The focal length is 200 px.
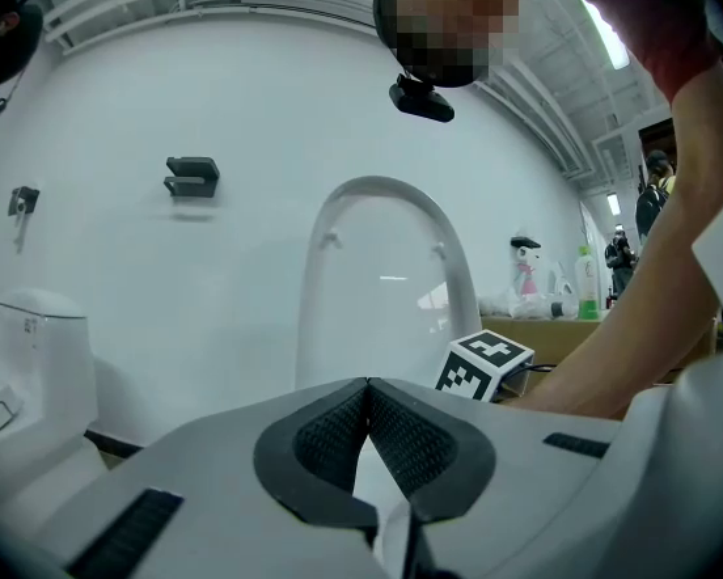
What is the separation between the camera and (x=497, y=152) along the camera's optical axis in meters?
1.210

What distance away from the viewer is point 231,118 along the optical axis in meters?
0.575

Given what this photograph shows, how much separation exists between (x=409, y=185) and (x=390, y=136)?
2.033ft

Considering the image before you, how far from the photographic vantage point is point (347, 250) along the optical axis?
417mm

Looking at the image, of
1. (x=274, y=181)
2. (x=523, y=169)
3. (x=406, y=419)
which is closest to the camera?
(x=406, y=419)

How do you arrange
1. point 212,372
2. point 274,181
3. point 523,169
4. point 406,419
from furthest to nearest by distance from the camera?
point 523,169, point 274,181, point 212,372, point 406,419

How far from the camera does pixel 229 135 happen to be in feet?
1.895

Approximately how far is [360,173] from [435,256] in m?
0.537

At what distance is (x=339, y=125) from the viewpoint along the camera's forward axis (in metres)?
0.743

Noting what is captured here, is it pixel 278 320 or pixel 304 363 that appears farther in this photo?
pixel 278 320

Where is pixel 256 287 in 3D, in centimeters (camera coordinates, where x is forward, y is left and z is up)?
(60.8, 34.7, 0.5)

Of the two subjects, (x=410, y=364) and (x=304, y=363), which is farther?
(x=410, y=364)

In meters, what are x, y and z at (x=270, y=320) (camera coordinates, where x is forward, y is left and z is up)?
(0.618, 0.300, -0.103)

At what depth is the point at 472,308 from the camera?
41.6 cm

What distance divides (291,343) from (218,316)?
25.9cm

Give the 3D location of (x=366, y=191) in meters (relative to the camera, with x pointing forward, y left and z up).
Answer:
(0.457, -0.011, 0.242)

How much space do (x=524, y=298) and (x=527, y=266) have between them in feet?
0.942

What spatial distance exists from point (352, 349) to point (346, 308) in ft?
0.264

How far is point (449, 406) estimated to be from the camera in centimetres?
7.4

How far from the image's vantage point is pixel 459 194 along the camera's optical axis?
97.4 cm

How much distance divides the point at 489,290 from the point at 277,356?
1108 mm

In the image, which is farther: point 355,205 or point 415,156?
point 415,156

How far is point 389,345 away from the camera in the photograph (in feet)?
1.296
